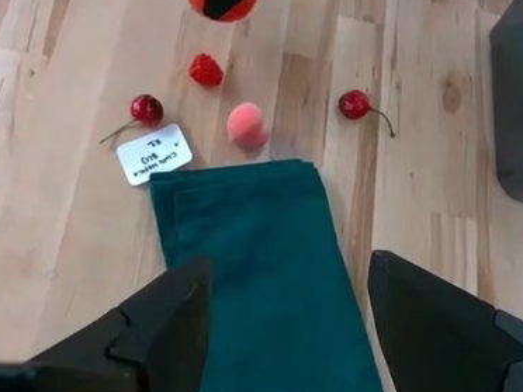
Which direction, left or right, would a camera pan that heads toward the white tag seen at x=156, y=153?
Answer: Left.
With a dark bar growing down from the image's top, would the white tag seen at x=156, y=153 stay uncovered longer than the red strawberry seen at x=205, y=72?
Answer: Yes.
